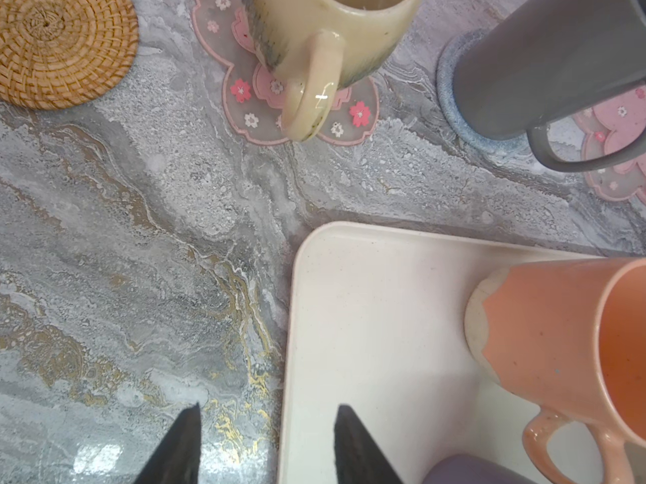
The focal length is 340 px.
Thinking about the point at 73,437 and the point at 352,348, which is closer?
the point at 73,437

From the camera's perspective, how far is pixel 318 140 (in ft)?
0.831

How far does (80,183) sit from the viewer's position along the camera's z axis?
0.192 metres

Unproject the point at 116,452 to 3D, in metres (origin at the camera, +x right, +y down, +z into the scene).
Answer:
(-0.124, 0.118, 0.189)

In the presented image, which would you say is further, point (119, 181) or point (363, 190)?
point (363, 190)

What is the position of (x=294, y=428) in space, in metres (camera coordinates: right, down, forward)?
(-0.020, 0.115, 0.227)

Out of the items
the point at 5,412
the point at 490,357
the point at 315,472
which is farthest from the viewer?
the point at 490,357

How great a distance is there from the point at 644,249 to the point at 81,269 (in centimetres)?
46.8

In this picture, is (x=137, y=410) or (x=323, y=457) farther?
(x=323, y=457)

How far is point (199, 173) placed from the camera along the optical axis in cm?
22.0

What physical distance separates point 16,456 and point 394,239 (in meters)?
0.268

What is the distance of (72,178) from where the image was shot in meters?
0.190

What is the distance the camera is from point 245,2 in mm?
187

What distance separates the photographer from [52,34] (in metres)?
0.187

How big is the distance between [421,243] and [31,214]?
10.44 inches

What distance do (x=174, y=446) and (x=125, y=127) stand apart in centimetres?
19.9

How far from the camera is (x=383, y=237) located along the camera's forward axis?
0.851 feet

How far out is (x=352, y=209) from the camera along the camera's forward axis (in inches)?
10.19

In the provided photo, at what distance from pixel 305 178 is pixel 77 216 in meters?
0.153

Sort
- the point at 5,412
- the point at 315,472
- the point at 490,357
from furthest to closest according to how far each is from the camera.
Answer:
the point at 490,357, the point at 315,472, the point at 5,412

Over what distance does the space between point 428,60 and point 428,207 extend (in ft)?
0.385

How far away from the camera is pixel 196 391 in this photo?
20.8cm

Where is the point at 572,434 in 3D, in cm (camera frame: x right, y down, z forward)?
(19.2, 14.1, 30.7)
